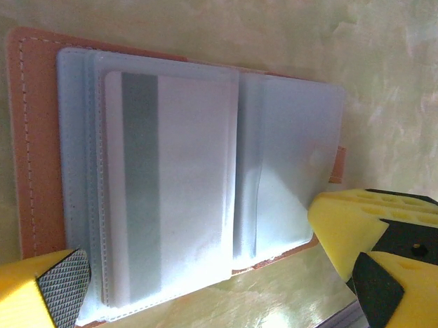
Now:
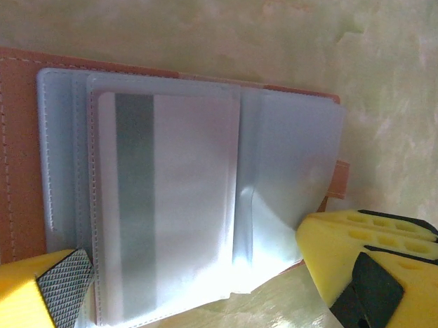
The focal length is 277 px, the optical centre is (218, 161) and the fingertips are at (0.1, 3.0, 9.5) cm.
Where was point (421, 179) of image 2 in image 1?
[410, 165]
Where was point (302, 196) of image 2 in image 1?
[306, 179]
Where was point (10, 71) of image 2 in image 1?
[32, 51]
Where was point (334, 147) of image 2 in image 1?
[335, 132]
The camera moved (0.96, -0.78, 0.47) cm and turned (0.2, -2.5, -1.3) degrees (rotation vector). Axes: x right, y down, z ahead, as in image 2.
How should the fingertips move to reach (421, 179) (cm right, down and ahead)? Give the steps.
Same point in image 1: (410, 165)
Lens distortion: small
With the camera's turn undone = (410, 165) rotated by (-0.2, 2.5, 1.3) degrees = (428, 171)
Shift in y = 171 − 179 = -8 px, too small to triangulate
Depth ≈ 25.0 cm
Right of the camera ≈ 18.6 cm
Down from the camera ≈ 1.7 cm
From the fingertips = (right, down, depth) − fingertips = (18.6, 1.7, 25.0) − (0.1, 3.0, 9.5) = (18.5, -1.3, 15.5) cm
Between the fingers? no
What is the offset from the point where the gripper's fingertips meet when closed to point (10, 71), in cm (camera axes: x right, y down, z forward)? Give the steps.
Same point in image 1: (32, 51)
Lens distortion: small
With the camera's turn undone = (32, 51) rotated by (-0.2, 2.5, 1.3) degrees = (52, 51)
Shift in x = 52 − 10 = 42 px
Pixels from centre = 52 − 218 = -166 px
Depth = (focal length × move right − pixels from centre × move ahead) ÷ shift = (277 × 0.96 − (-166) × 0.47) ÷ 42 = (265.92 − (-78.02)) ÷ 42 = 343.94 ÷ 42 = 8.2 cm
Right of the camera = (x − centre x) × depth ÷ focal length = (10 − 218) × 8.2 ÷ 277 = -6.2 cm
Down from the camera = (y − centre y) × depth ÷ focal length = (71 − 161) × 8.2 ÷ 277 = -2.7 cm
From the fingertips = (right, down, depth) − fingertips = (-6.2, -2.7, 8.2) − (0.1, 3.0, 9.5) = (-6.3, -5.7, -1.3) cm
Between the fingers? no
